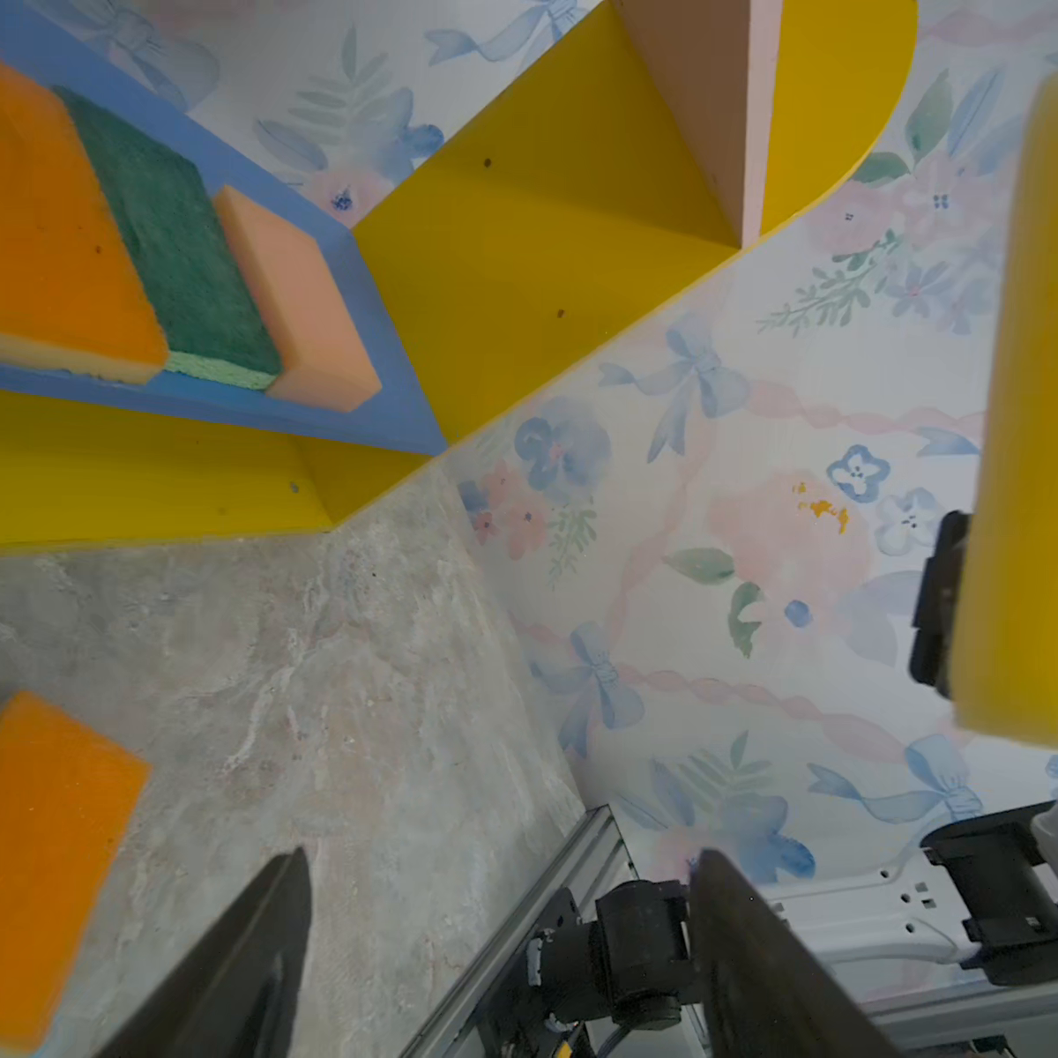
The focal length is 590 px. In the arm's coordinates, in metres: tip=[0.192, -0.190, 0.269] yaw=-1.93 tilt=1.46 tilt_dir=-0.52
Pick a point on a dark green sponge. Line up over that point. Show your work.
Dark green sponge: pixel (222, 346)
Where the gripper would land: left of the image
Error right in the image ≈ -0.070 m (measured in the arm's xy plane; from this camera angle, the point appears right of the landing spot)
Error up in the image ≈ 0.213 m
Image right, in the arm's axes = (cos(yaw), sin(yaw)) = (cos(-1.93), sin(-1.93)) = (-0.352, -0.936)
Image up, in the arm's axes = (-sin(yaw), cos(yaw)) = (0.936, -0.352)
Move = error right · image right + error up · image up = -0.070 · (-0.352, -0.936) + 0.213 · (0.936, -0.352) = (0.224, -0.009) m
New position = tip + move = (0.192, -0.190) + (0.224, -0.009) = (0.416, -0.199) m
Length of the move = √(0.224² + (-0.009)²) = 0.224 m
Lined up to begin with (within 0.02 m)? 0.224 ≥ 0.02, so no
